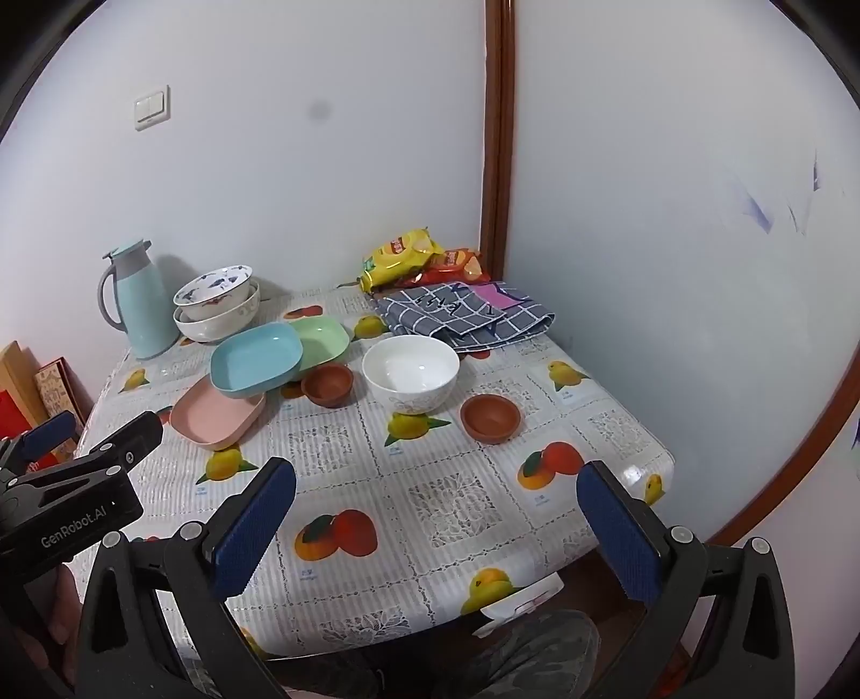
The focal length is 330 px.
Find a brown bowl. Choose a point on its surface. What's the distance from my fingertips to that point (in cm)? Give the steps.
Where the fingertips would meet: at (439, 458), depth ~ 12.9 cm
Brown bowl: at (491, 418), depth ~ 40.8 cm
Forward = object depth - fingertip depth = 40.8 - 12.9 = 27.9 cm
Right of the fingertips ~ 6.7 cm
Down from the fingertips ~ 2.8 cm
Distance = sqrt(forward**2 + right**2 + down**2) = sqrt(27.9**2 + 6.7**2 + 2.8**2) = 28.8 cm
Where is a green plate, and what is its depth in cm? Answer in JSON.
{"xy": [323, 338], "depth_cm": 55.1}
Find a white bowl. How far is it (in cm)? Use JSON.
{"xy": [410, 372], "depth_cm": 46.0}
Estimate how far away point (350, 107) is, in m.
0.54
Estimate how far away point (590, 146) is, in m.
0.47
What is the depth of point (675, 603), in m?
0.04
